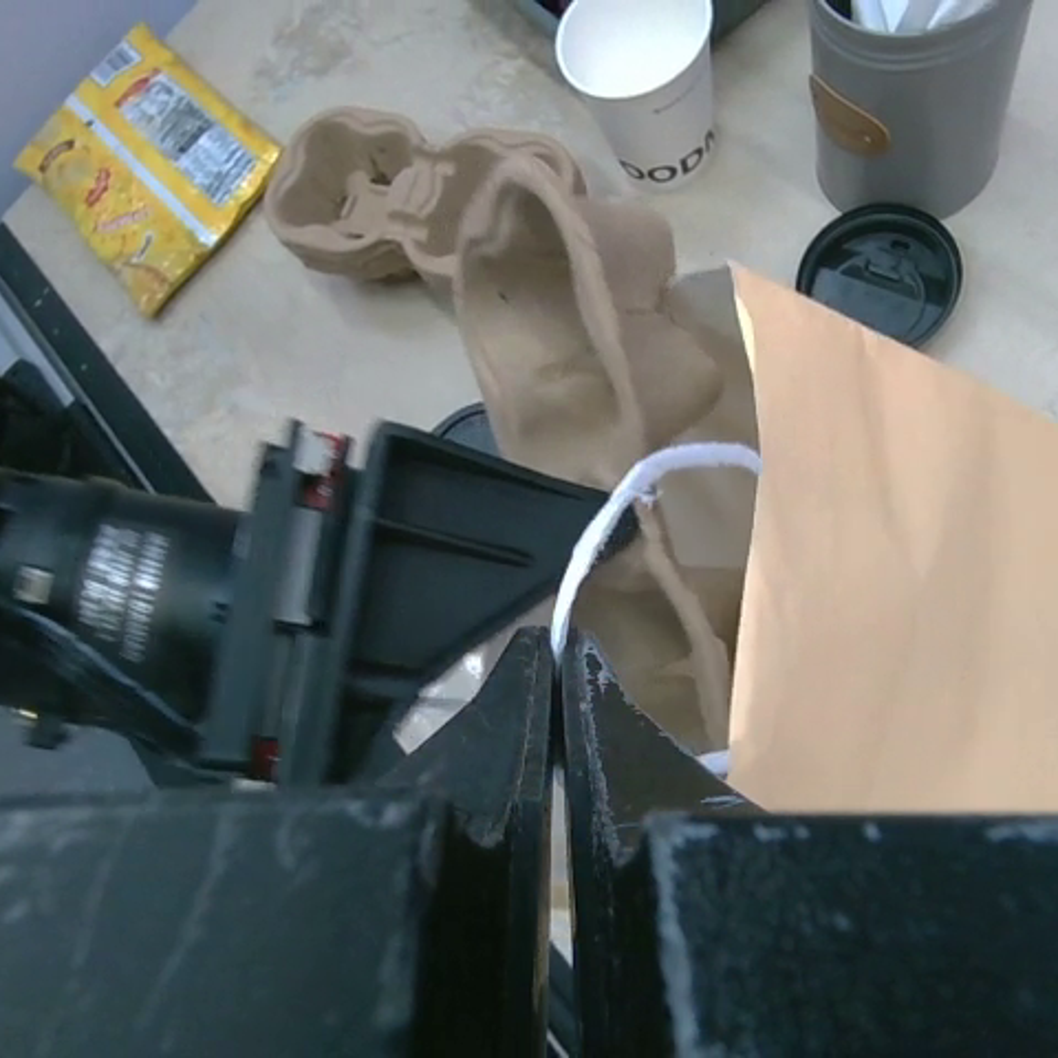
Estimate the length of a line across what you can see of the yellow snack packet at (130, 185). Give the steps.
Actual span: about 16.1 cm
Edge pixels: (84, 236), (215, 91)
Span in the image = sqrt((215 - 84)^2 + (236 - 91)^2) = 195 px
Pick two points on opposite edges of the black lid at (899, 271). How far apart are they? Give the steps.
Actual span: about 8.9 cm
Edge pixels: (821, 232), (957, 300)
Span in the image = sqrt((957 - 821)^2 + (300 - 232)^2) = 152 px
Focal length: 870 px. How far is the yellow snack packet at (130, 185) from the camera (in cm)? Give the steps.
Distance from the camera = focal length * actual span / span in the image = 870 * 16.1 / 195 = 71.8 cm
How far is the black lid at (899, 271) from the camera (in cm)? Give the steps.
Distance from the camera = focal length * actual span / span in the image = 870 * 8.9 / 152 = 50.9 cm
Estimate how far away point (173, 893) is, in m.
0.032
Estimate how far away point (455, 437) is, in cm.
44.7
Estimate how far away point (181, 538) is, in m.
0.206
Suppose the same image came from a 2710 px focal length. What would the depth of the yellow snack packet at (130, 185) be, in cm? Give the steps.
Distance from the camera = focal length * actual span / span in the image = 2710 * 16.1 / 195 = 223.7 cm
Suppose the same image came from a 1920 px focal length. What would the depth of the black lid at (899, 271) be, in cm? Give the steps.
Distance from the camera = focal length * actual span / span in the image = 1920 * 8.9 / 152 = 112.4 cm
